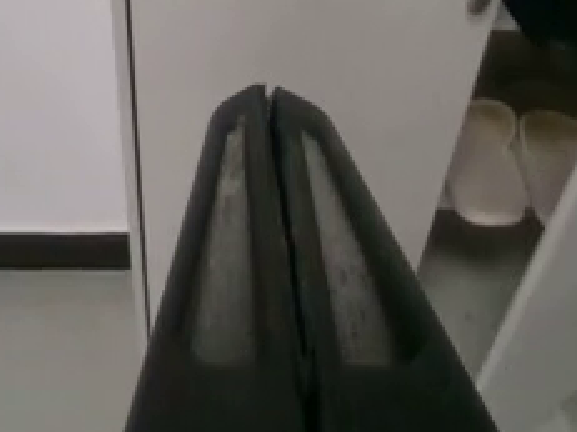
Estimate the camera's range to pixel (61, 370). Report lengths in cm. Reply in plain English.

The camera is 112.3 cm from pixel (61, 370).

Estimate the camera's range to pixel (116, 230). Report lengths in cm. Reply in plain English.

The camera is 118.9 cm from pixel (116, 230).

Estimate the camera's range to pixel (535, 345). Report lengths in cm. Reply in plain English.

The camera is 79.9 cm from pixel (535, 345).

